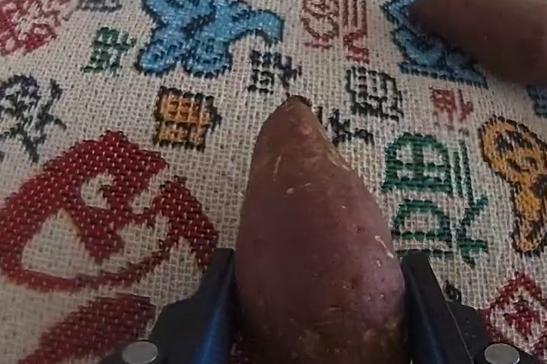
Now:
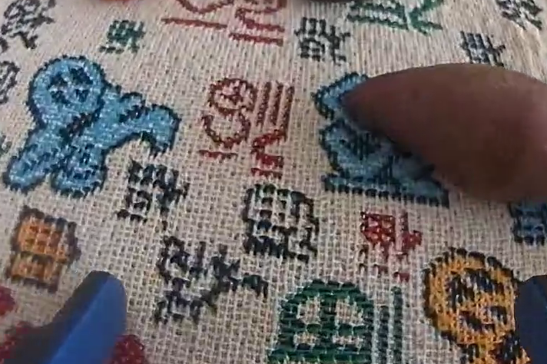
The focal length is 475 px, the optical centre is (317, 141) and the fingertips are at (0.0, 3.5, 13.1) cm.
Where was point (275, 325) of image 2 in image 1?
[382, 163]
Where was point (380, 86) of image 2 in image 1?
[436, 0]
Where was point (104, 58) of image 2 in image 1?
out of view
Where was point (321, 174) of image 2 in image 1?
[397, 61]
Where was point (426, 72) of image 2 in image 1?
out of view
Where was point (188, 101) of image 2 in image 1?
[287, 8]
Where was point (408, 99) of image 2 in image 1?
[460, 8]
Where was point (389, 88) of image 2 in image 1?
[444, 1]
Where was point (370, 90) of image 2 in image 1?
[428, 3]
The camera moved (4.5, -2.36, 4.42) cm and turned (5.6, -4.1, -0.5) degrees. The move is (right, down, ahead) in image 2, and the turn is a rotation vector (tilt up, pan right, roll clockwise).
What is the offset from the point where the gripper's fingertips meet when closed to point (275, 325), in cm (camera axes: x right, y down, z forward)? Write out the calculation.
In image 1: (382, 163)
Lens distortion: small
With the camera's turn undone = (382, 163) rotated by (-5.6, 4.1, 0.5) degrees = (417, 211)
Parallax in x = 417 - 275 = 142 px
Pixels from centre = 417 - 317 = 100 px
Depth = (focal length · move right - pixels from centre · move ahead) / parallax = (475 · 4.5 - 100 · 4.42) / 142 = (2137.5 - 442) / 142 = 1695.5 / 142 = 11.9 cm
Right of the camera ≈ -1.1 cm
Down from the camera ≈ 4.9 cm
From the fingertips = (right, down, depth) - fingertips = (-1.1, 4.9, 11.9) - (0.0, 3.5, 13.1) = (-1.1, 1.4, -1.2) cm
Between the fingers? maybe
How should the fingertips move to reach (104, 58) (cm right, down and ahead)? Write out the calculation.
In image 1: out of view, so can't triangulate
Depth ≈ 16.2 cm
Right of the camera ≈ -7.9 cm
Down from the camera ≈ -3.1 cm
From the fingertips = (right, down, depth) - fingertips = (-7.9, -3.1, 16.2) - (0.0, 3.5, 13.1) = (-7.9, -6.6, 3.1) cm
Between the fingers? no
